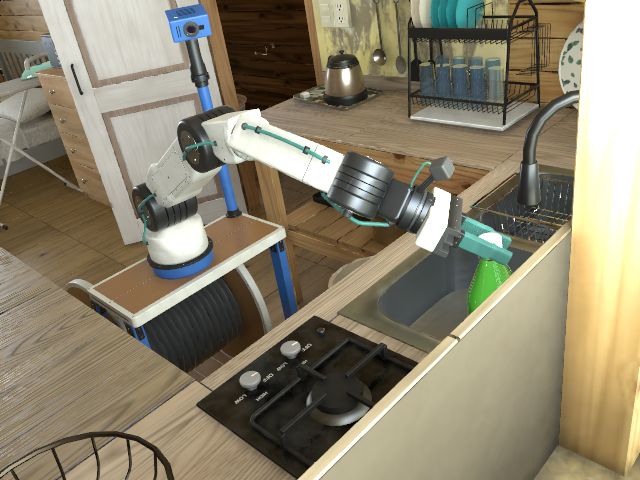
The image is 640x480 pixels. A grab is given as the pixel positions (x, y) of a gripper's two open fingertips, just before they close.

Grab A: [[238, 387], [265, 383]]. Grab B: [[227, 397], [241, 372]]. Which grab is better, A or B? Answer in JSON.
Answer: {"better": "A", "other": "misses"}

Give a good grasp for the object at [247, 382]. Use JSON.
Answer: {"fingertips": [[235, 390], [267, 380]]}

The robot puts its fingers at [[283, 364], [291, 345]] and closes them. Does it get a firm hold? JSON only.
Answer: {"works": true}

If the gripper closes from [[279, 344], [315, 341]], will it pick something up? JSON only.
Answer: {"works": false, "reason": "misses"}

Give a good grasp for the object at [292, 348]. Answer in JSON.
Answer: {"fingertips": [[276, 358], [306, 351]]}

